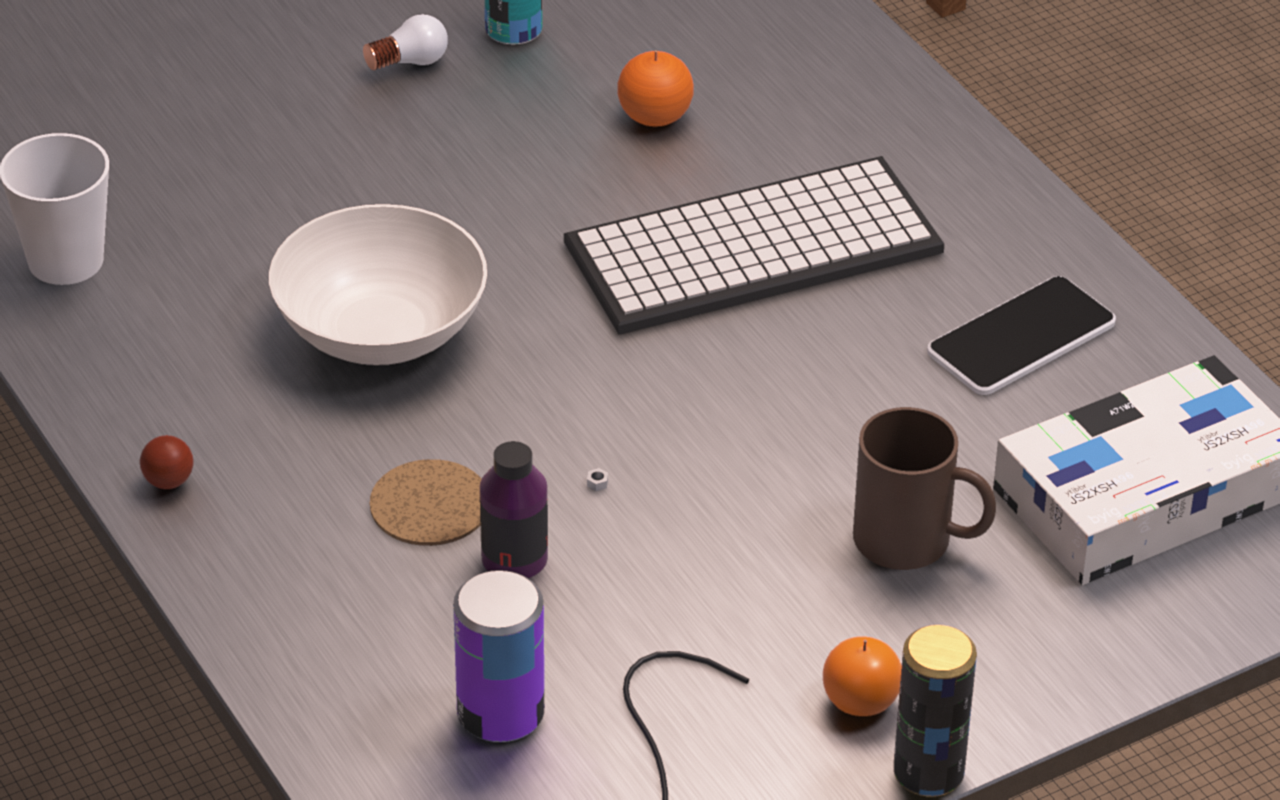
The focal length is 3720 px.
Query: Answer this for the image: the spot at pixel column 562, row 661 closer to the camera than the bulb @ column 409, row 44?
A) Yes
B) No
Result: A)
Query: Answer this for the image: the nut @ column 598, row 483 closer to the camera than the spot at pixel column 1250, row 777?
A) Yes
B) No
Result: A)
Query: the camera and the bowl @ column 378, row 282 more than 20 feet apart?
A) No
B) Yes
Result: A)
Query: Which is nearest the camera out of the keyboard @ column 751, row 244 and the spot at pixel column 1136, row 54?
A) the spot at pixel column 1136, row 54
B) the keyboard @ column 751, row 244
Result: B)
Query: Find the depth of the spot at pixel column 702, row 205.
A) 21.6 feet
B) 10.6 feet
Result: B)
Query: Give me the direct distance from the bowl @ column 378, row 282 to the keyboard @ column 751, row 244.
A) 1.9 feet
B) 0.3 feet
C) 1.1 feet
D) 0.6 feet
Result: C)
